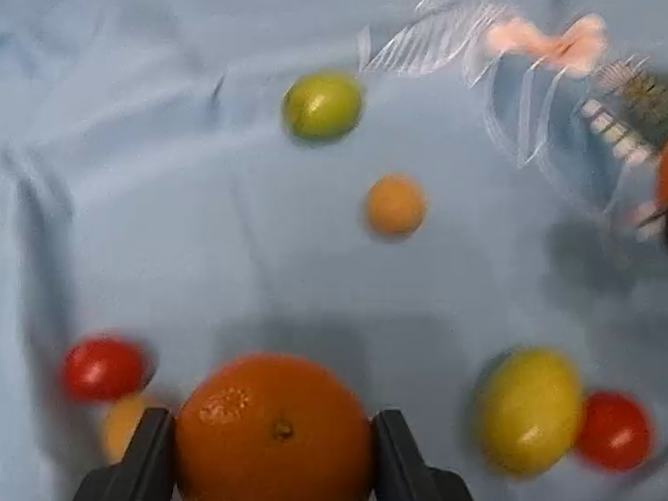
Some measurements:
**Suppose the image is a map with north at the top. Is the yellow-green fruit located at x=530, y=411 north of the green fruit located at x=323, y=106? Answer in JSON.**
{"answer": "no"}

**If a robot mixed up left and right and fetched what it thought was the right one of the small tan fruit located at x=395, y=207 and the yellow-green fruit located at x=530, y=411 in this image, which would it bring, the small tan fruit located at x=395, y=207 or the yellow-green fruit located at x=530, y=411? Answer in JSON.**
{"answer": "the small tan fruit"}

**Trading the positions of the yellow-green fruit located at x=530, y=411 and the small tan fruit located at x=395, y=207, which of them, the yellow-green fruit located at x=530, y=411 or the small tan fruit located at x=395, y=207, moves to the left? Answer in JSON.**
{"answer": "the yellow-green fruit"}

